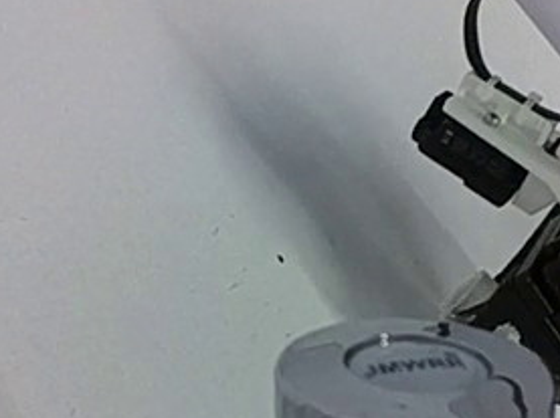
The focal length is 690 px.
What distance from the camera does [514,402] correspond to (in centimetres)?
6.4

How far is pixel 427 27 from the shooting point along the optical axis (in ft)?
1.87

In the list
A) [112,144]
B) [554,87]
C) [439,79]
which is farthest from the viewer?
[554,87]

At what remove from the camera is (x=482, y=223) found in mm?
445

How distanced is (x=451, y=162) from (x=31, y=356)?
196mm

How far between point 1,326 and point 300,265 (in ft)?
0.51

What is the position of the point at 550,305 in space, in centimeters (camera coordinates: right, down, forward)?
(10.9, 3.8, 26.1)

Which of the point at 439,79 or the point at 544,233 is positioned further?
the point at 439,79

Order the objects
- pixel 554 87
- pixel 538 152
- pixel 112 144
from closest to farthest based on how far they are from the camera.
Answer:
pixel 538 152 → pixel 112 144 → pixel 554 87

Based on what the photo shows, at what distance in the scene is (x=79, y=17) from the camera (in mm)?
391

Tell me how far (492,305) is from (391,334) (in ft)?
0.72

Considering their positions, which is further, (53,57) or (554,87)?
(554,87)

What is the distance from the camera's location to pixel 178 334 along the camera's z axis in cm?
30.3

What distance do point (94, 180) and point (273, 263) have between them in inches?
3.91

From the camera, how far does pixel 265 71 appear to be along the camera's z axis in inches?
17.09

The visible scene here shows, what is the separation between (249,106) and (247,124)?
1.6cm

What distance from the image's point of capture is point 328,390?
0.07 meters

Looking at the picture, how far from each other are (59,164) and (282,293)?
127mm

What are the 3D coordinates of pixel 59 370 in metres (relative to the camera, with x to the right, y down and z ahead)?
(-0.092, 0.063, 0.268)

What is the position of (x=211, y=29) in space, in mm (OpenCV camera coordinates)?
(-46, -116, 436)

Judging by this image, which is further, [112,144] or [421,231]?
[421,231]

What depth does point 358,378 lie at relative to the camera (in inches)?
2.62

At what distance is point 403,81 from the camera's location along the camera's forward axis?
50.1 cm
